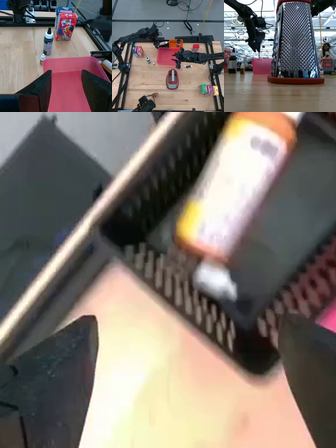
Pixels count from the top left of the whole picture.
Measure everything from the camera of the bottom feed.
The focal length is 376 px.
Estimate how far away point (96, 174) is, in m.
0.60
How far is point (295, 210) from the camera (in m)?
0.22
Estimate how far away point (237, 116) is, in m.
0.19
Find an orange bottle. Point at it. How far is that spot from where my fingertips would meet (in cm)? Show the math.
Where the fingertips would meet: pixel (186, 327), depth ≈ 11.0 cm
Orange bottle: pixel (239, 172), depth ≈ 18.8 cm
Forward = object depth − fingertip depth = 18.8 − 11.0 = 7.8 cm
Right of the fingertips ≈ 3.4 cm
Down from the fingertips ≈ -6.4 cm
Total distance = √(forward² + right² + down²) = √(7.8² + 3.4² + (-6.4)²) = 10.6 cm
